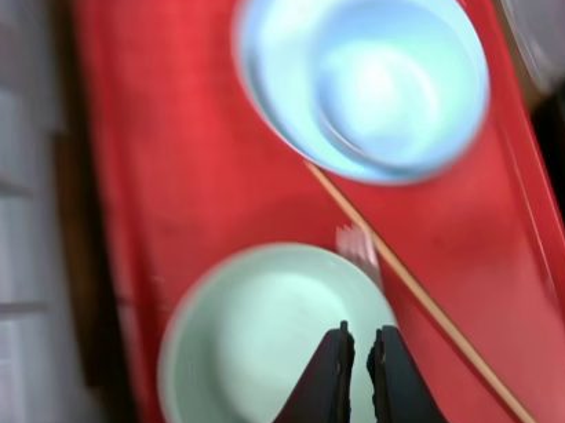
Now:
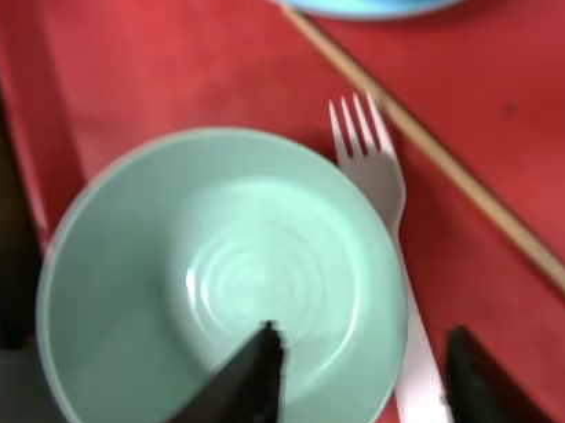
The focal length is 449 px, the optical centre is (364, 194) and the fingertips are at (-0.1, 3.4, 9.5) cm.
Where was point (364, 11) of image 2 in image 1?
[364, 177]
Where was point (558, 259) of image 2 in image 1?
[463, 335]
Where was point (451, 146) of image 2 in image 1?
[407, 262]
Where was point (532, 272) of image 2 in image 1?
[449, 343]
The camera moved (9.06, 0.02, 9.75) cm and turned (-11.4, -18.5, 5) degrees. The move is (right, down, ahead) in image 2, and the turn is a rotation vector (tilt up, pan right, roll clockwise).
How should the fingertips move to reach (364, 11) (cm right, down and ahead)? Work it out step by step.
Same point in image 1: (364, 177)
Lens distortion: small
Without the rotation = (364, 177) rotated by (11.4, 18.5, -5) degrees = (511, 75)
Parallax in x = 511 - 364 = 147 px
Pixels from centre = 511 - 364 = 147 px
Depth = (focal length * move right - pixels from centre * move ahead) / parallax = (449 * 9.06 - 147 * 9.75) / 147 = (4067.94 - 1433.25) / 147 = 2634.69 / 147 = 17.9 cm
Right of the camera = (x - centre x) * depth / focal length = (364 - 364) * 17.9 / 449 = 0.0 cm
Down from the camera = (y - centre y) * depth / focal length = (11 - 194) * 17.9 / 449 = -7.3 cm
From the fingertips = (right, down, depth) - fingertips = (0.0, -7.3, 17.9) - (-0.1, 3.4, 9.5) = (0.1, -10.7, 8.4) cm
Between the fingers? no
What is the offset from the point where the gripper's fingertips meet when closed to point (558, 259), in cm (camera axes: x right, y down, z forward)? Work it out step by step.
Same point in image 1: (463, 335)
Lens distortion: small
Without the rotation = (463, 335) rotated by (11.4, 18.5, -5) degrees = (635, 237)
Parallax in x = 635 - 558 = 77 px
Pixels from centre = 635 - 364 = 271 px
Depth = (focal length * move right - pixels from centre * move ahead) / parallax = (449 * 9.06 - 271 * 9.75) / 77 = (4067.94 - 2642.25) / 77 = 1425.69 / 77 = 18.5 cm
Right of the camera = (x - centre x) * depth / focal length = (558 - 364) * 18.5 / 449 = 8.0 cm
Down from the camera = (y - centre y) * depth / focal length = (259 - 194) * 18.5 / 449 = 2.7 cm
From the fingertips = (right, down, depth) - fingertips = (8.0, 2.7, 18.5) - (-0.1, 3.4, 9.5) = (8.1, -0.7, 9.0) cm
Between the fingers? no
